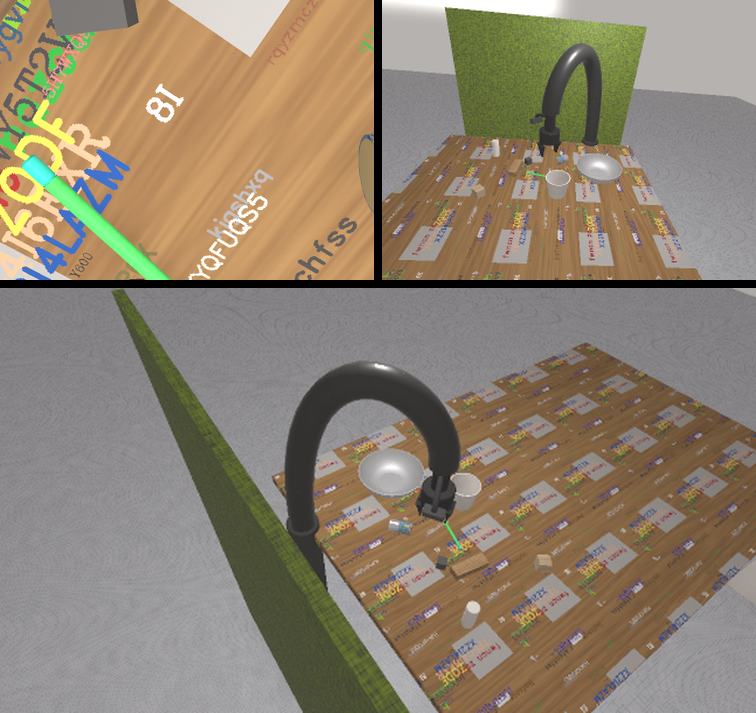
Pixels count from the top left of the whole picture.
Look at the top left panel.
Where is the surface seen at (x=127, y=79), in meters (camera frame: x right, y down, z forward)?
(-0.024, -0.025, 0.193)

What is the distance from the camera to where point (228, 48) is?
0.186m

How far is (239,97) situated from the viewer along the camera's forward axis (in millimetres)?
192

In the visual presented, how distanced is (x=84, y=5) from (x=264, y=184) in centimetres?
10.5

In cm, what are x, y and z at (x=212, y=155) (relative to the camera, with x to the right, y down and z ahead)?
(1.1, 0.7, 20.1)

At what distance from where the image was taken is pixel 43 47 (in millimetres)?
190

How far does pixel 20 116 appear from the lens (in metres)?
0.200

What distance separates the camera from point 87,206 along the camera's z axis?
8.12 inches

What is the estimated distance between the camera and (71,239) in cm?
21.7

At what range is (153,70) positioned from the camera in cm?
19.1

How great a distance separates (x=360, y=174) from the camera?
0.645 ft
